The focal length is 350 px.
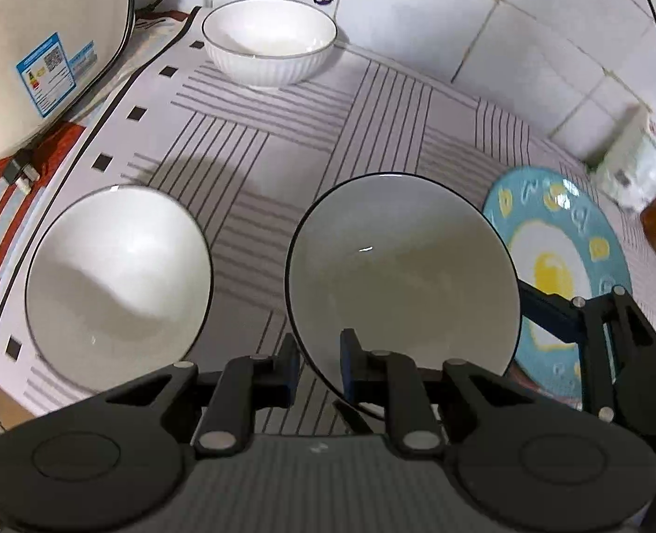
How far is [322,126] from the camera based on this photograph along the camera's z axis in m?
0.284

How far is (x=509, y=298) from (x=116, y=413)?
0.164 metres

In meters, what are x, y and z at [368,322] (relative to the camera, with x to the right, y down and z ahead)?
(0.019, 0.027, 0.167)

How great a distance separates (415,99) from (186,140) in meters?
0.221

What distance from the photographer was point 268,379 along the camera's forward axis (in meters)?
0.093

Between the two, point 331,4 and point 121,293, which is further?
point 331,4

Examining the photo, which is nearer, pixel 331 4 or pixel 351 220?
pixel 351 220

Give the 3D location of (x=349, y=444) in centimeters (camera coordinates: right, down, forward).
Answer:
(0.4, 3.4, 6.1)

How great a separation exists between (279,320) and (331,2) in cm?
31.9

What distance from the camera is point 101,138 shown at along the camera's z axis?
0.793 ft

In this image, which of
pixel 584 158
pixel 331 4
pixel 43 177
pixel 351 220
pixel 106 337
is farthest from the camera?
pixel 584 158

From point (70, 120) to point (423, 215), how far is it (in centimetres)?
31.9

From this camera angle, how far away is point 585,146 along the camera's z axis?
0.344 metres

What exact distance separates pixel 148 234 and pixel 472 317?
18.8cm

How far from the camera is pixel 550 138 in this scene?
0.359 m

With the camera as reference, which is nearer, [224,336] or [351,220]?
[351,220]

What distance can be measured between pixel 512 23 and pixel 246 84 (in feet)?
0.885

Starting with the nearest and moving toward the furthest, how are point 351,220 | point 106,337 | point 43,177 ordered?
1. point 351,220
2. point 106,337
3. point 43,177

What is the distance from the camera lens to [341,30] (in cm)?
32.4

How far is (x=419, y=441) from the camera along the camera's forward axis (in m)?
0.061

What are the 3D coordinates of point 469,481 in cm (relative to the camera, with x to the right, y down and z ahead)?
(2.4, 3.7, 4.8)

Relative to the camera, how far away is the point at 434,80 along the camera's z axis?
0.333 meters

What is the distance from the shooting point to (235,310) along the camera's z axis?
0.727 ft
